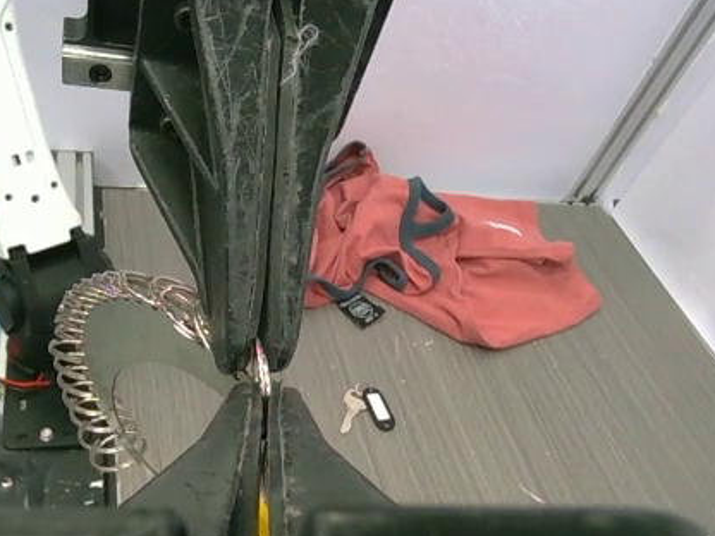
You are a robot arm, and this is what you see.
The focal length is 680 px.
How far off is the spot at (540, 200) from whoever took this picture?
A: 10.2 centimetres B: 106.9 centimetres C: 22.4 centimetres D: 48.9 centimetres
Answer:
B: 106.9 centimetres
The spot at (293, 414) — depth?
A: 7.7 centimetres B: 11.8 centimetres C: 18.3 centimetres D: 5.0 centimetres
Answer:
B: 11.8 centimetres
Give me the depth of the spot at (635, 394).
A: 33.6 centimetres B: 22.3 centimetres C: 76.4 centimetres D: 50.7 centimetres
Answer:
C: 76.4 centimetres
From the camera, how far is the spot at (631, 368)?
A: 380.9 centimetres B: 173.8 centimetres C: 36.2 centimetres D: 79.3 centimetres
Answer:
D: 79.3 centimetres
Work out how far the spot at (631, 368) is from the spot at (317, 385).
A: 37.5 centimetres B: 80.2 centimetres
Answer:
A: 37.5 centimetres
